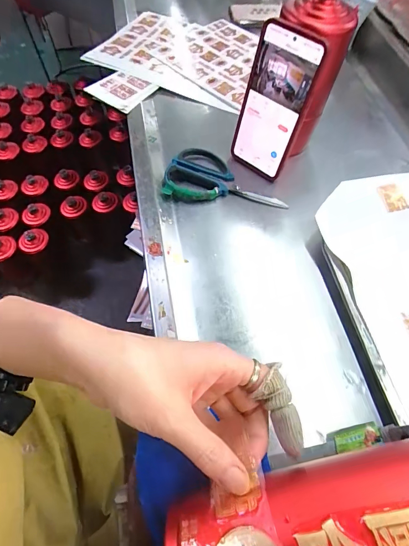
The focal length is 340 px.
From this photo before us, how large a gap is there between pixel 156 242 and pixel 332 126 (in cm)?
35.7

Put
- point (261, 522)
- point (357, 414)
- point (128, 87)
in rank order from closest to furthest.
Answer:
1. point (261, 522)
2. point (357, 414)
3. point (128, 87)

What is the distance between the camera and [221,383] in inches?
8.87

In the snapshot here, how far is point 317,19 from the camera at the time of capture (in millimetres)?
382

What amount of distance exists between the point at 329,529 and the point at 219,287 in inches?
9.63

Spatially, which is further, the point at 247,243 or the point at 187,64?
the point at 187,64

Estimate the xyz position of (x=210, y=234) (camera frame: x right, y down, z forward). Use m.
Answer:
(0.008, -0.048, 0.423)

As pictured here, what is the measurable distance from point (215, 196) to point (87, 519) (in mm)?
394

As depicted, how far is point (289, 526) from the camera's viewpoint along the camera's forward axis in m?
0.182

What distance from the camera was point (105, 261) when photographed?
1123 mm

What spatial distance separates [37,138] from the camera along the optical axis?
108.7 centimetres

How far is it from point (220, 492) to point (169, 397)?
6.9cm

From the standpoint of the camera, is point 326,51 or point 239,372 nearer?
point 239,372

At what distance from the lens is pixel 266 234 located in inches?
16.86

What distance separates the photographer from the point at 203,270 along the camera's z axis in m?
0.396

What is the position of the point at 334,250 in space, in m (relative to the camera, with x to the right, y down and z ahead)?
(0.151, -0.026, 0.396)

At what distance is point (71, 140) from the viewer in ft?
3.802

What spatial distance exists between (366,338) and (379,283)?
76mm

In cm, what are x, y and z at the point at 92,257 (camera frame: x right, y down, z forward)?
(-36.8, -5.0, 111.7)

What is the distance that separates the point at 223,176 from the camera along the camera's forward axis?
1.508 ft

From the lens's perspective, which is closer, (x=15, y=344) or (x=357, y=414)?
(x=15, y=344)

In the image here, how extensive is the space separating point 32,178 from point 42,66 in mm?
1212

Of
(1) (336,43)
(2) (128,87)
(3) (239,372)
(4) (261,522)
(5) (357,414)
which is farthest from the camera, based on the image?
(2) (128,87)
